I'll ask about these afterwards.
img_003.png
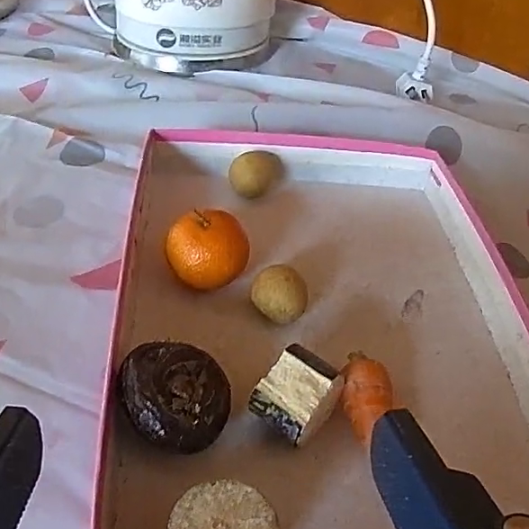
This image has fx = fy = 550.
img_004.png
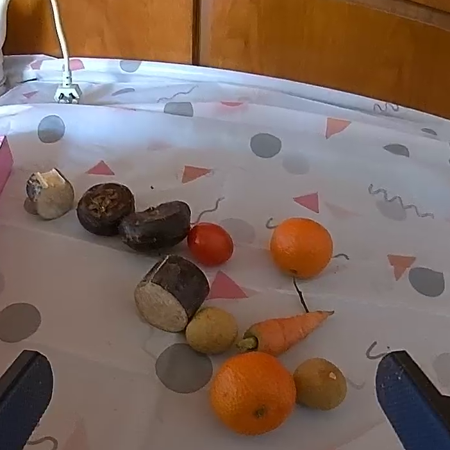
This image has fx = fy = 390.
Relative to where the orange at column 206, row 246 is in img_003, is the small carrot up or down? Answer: down
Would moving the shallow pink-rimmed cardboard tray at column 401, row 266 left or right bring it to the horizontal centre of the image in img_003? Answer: left
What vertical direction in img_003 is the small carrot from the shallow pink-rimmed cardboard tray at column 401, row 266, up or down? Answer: down
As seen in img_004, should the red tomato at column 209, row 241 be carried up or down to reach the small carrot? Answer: down
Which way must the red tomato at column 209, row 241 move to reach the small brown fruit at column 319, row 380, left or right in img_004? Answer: right
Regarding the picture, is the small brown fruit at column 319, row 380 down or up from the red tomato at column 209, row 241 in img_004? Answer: down
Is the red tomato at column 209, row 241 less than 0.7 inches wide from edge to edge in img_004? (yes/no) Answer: No
